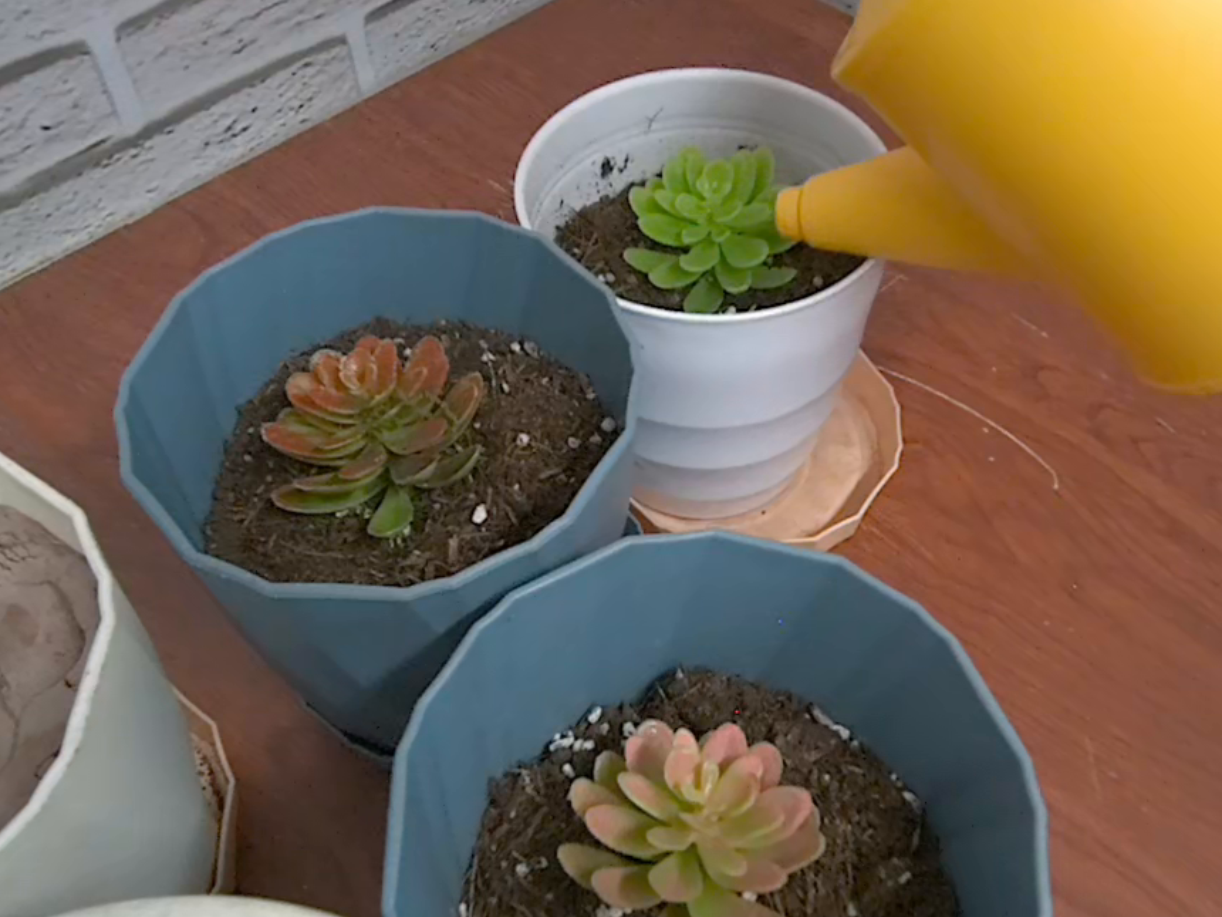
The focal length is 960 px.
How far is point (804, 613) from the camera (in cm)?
24.7
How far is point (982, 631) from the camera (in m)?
0.375
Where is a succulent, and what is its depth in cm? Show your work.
Location: (689, 811)
Edges: (626, 909), (793, 787)
Span in pixels = sqrt((793 - 626)^2 + (909 - 787)^2) = 207 px
Real span: about 4.8 cm
Depth = focal length * real span / span in pixels = 960 * 4.8 / 207 = 22.3 cm
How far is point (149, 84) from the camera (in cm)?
48.7
